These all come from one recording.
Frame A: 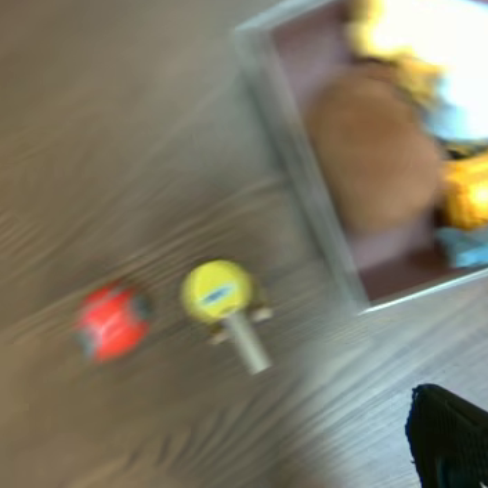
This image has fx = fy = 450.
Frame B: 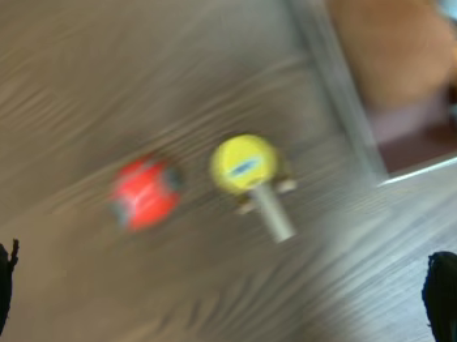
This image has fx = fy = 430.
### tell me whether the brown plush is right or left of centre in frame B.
Right.

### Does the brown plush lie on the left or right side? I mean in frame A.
Right.

